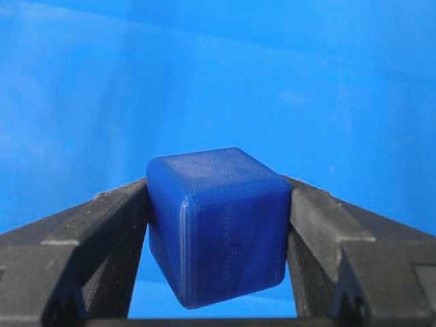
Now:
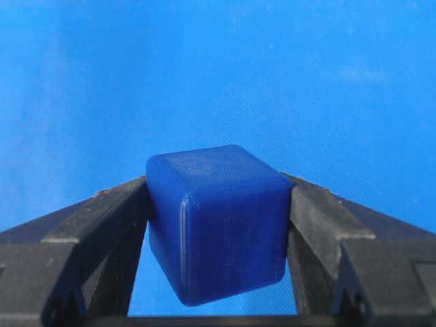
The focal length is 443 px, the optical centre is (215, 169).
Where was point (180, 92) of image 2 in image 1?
[189, 97]
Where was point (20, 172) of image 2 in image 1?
[101, 132]
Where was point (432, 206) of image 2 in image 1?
[318, 164]
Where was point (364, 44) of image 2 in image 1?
[291, 79]
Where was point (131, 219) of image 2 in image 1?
on the gripper
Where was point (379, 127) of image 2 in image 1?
[295, 123]
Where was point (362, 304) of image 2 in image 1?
on the gripper
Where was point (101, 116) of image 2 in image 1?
[145, 107]
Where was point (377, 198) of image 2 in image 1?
[290, 158]
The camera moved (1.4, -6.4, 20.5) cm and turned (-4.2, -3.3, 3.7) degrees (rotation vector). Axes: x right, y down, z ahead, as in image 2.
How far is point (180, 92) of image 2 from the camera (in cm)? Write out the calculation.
Match in image 1: (189, 97)
Lens distortion: small
With the camera's turn undone = (189, 97) rotated by (4.2, 3.3, -3.7) degrees = (209, 64)
Parallax in x = 209 - 180 = 29 px
Pixels from centre = 209 - 215 = -6 px
Depth = (focal length × move right - pixels from centre × move ahead) / parallax = (443 × 1.4 - (-6) × 20.5) / 29 = (620.2 - (-123)) / 29 = 743.2 / 29 = 25.6 cm
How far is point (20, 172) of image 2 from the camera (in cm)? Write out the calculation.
Match in image 1: (101, 132)
Lens distortion: small
With the camera's turn undone = (101, 132) rotated by (4.2, 3.3, -3.7) degrees = (124, 106)
Parallax in x = 124 - 20 = 104 px
Pixels from centre = 124 - 215 = -91 px
Depth = (focal length × move right - pixels from centre × move ahead) / parallax = (443 × 1.4 - (-91) × 20.5) / 104 = (620.2 - (-1865.5)) / 104 = 2485.7 / 104 = 23.9 cm
